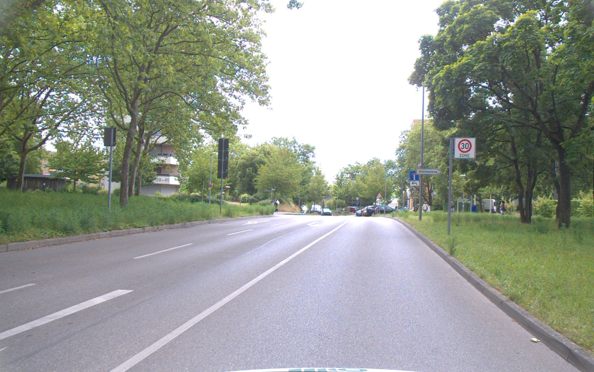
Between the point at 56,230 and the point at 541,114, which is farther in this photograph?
the point at 541,114

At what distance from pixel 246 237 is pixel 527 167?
57.4 feet

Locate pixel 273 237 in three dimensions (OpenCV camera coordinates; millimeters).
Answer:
(-898, 1629, 15660)

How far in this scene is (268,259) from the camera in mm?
10690

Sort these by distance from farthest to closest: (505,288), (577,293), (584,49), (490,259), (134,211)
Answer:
(134,211)
(584,49)
(490,259)
(505,288)
(577,293)

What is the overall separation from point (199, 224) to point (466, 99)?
12858 millimetres

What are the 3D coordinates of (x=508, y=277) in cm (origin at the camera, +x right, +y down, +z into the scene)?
(326, 142, 789)

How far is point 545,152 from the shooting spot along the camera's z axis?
87.0ft

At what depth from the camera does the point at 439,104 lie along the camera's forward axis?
18.4 meters

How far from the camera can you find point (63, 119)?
38.2 m

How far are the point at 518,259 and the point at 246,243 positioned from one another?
7.08 meters

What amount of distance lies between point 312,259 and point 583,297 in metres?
5.53

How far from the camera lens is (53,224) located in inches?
526

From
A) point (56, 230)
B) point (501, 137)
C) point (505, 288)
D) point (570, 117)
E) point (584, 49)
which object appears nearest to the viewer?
point (505, 288)

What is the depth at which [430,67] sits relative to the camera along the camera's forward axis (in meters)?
19.6

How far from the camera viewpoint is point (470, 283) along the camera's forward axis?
27.6ft

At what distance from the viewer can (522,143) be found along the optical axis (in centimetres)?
2350

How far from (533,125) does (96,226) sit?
668 inches

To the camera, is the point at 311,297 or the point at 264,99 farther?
the point at 264,99

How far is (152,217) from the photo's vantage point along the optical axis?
59.6 ft

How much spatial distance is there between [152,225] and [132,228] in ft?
4.76

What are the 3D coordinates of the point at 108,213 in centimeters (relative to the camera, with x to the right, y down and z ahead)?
(-593, 87, 1527)

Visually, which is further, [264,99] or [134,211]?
[264,99]
